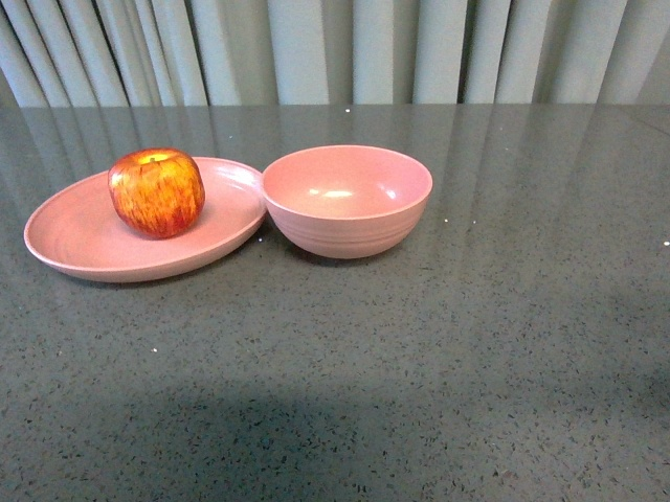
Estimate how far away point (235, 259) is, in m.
0.324
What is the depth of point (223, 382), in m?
0.231
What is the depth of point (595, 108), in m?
0.691
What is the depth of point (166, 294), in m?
0.293
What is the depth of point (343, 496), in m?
0.181
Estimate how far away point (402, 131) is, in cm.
60.0
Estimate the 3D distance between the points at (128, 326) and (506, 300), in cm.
25.7
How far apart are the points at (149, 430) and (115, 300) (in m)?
0.114
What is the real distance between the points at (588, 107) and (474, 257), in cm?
53.8
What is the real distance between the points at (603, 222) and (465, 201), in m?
0.124
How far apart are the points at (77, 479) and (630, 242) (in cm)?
42.0
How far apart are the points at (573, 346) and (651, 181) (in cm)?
31.5
